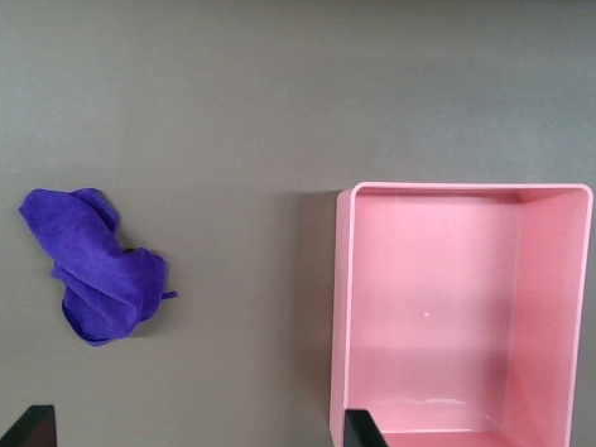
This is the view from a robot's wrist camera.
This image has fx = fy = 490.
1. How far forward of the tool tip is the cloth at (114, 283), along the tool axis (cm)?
34.5
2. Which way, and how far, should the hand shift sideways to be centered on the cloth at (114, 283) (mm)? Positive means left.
+113
